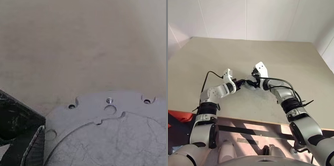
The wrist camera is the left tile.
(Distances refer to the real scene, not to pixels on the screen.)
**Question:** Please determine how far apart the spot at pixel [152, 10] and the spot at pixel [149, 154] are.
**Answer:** 12.0 cm.

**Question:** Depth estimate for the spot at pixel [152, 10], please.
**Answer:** 19.0 cm.

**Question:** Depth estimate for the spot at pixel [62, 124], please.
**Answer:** 10.6 cm.

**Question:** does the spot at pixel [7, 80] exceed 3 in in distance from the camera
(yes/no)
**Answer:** Yes.

